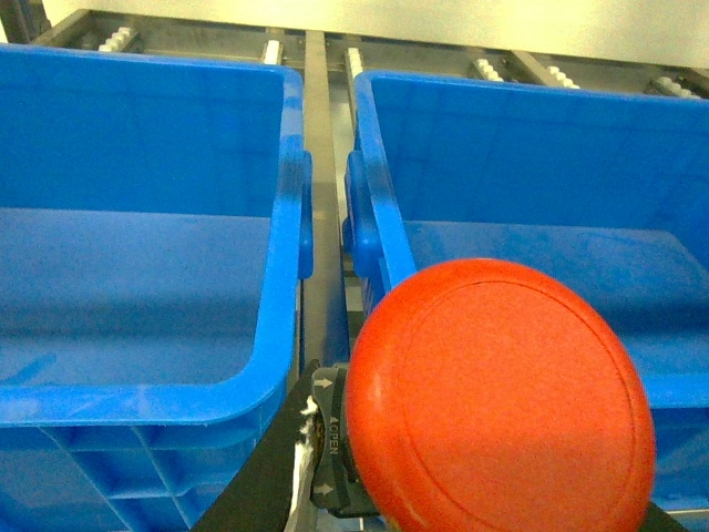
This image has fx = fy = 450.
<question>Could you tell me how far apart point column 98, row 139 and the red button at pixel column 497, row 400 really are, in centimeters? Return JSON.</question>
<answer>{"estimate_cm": 44.8}</answer>
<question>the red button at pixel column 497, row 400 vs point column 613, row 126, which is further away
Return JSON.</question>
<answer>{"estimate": "point column 613, row 126"}</answer>
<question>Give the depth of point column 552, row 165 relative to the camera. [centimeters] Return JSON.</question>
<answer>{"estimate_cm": 46.4}</answer>
